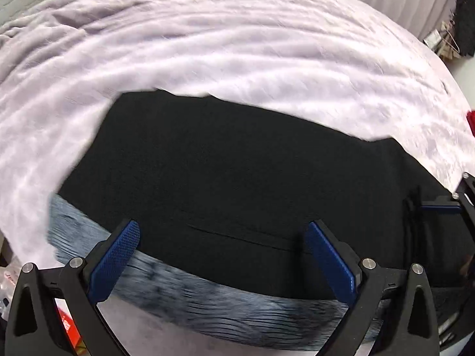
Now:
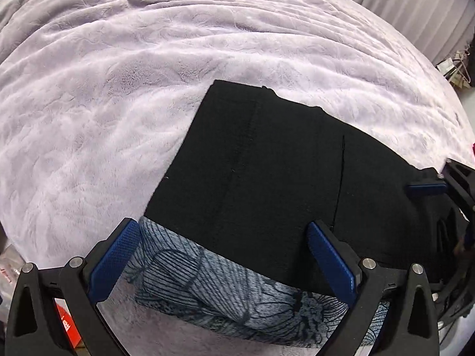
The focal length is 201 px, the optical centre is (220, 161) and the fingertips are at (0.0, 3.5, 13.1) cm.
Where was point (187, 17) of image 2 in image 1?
[120, 39]
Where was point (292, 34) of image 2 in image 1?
[218, 30]
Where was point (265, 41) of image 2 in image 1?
[182, 45]
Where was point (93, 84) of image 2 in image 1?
[47, 111]
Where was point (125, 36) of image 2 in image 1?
[73, 67]
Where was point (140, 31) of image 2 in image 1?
[83, 61]
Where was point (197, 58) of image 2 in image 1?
[116, 76]
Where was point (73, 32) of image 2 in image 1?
[38, 69]
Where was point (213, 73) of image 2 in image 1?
[126, 86]
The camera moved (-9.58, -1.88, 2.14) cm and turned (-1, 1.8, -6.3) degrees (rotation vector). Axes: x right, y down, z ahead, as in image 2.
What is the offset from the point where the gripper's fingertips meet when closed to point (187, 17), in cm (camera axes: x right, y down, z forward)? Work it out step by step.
In image 1: (120, 39)
Lens distortion: too large to triangulate
Estimated depth ≈ 21.4 cm
Right of the camera ≈ -4.3 cm
Down from the camera ≈ -19.2 cm
Offset = (right, down, depth) − fingertips = (-4.3, -19.2, 21.4) − (0.0, 3.5, 13.1) = (-4.3, -22.7, 8.3) cm
Between the fingers? no
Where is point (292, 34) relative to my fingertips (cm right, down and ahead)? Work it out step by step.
In image 1: (218, 30)
Lens distortion: too large to triangulate
Estimated depth ≈ 23.8 cm
Right of the camera ≈ 10.6 cm
Down from the camera ≈ -18.7 cm
Offset = (right, down, depth) − fingertips = (10.6, -18.7, 23.8) − (0.0, 3.5, 13.1) = (10.6, -22.2, 10.7) cm
Between the fingers? no
